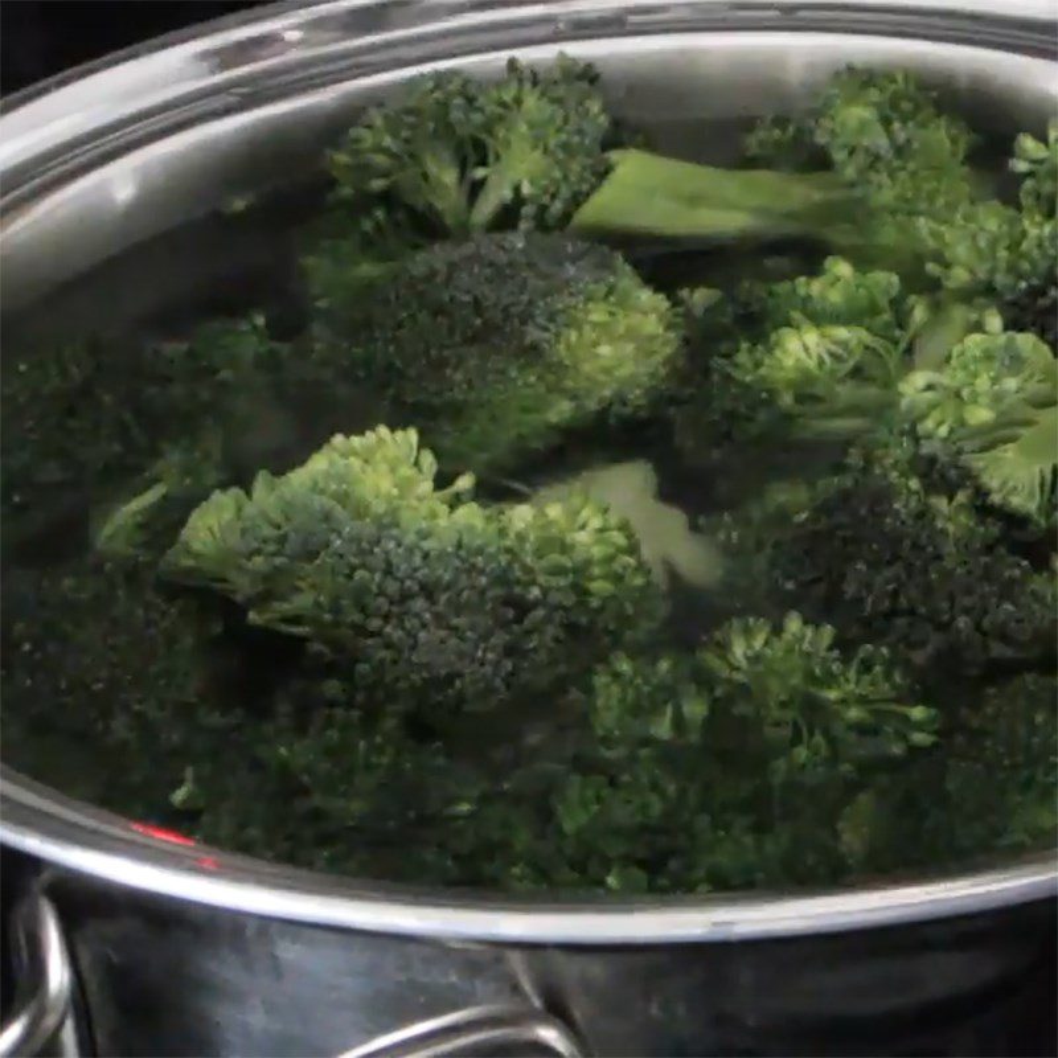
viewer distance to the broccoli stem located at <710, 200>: 48 cm
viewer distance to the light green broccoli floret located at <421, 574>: 39 cm
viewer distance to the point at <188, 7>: 54 cm
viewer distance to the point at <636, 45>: 51 cm
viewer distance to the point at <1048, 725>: 39 cm
